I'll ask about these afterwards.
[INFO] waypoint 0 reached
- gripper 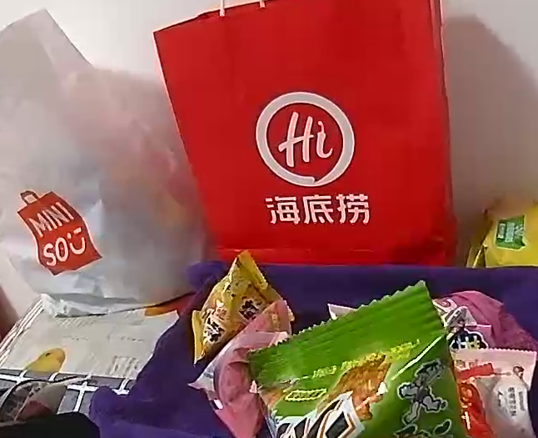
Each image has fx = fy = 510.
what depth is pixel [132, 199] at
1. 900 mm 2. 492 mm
2.
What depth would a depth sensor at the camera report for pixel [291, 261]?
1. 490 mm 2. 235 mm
1.
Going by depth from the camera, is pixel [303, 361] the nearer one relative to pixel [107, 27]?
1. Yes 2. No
1.
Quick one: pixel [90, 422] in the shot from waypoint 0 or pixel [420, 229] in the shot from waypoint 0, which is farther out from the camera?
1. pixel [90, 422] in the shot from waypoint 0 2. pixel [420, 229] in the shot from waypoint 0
2.
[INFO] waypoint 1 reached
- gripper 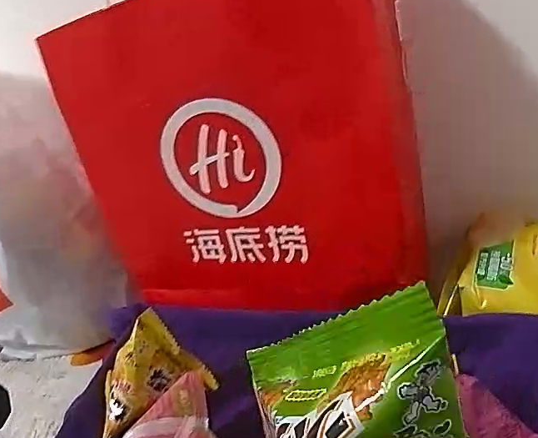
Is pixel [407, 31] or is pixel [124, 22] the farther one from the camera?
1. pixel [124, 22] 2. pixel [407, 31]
2.
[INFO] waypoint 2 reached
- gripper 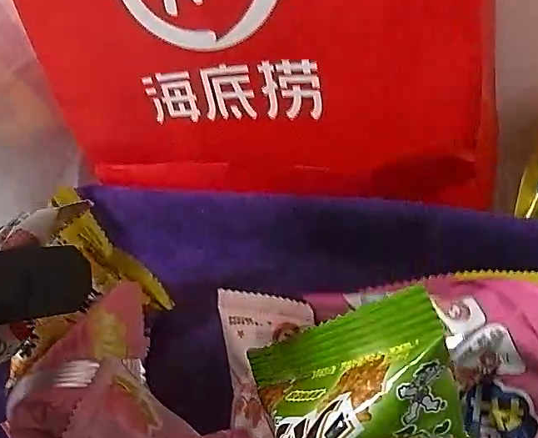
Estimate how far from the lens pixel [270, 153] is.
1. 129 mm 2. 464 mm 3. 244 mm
3.
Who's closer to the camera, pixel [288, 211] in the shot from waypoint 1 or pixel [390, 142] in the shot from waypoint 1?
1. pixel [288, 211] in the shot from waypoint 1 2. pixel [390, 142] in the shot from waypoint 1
2.
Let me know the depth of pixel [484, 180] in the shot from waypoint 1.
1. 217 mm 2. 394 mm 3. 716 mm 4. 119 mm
2.
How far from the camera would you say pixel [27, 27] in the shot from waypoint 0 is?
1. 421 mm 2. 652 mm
1.
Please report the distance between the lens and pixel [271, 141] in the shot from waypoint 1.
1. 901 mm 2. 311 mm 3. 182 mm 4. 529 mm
2.
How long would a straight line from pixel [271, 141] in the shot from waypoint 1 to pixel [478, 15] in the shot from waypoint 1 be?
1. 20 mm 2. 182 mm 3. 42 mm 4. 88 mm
2.
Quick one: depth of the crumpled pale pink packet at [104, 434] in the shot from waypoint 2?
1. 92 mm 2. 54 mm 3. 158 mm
3.
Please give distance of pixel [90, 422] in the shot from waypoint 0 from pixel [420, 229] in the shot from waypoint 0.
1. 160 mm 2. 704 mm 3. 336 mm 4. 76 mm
3.
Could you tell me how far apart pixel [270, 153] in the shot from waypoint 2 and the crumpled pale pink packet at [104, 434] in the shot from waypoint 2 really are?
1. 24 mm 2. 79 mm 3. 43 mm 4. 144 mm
4.
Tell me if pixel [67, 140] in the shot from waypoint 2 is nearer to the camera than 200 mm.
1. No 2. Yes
1.
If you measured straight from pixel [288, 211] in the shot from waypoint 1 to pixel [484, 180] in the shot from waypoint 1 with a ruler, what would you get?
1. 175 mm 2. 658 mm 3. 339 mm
1.
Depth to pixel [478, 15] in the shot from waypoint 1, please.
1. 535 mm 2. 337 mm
2.
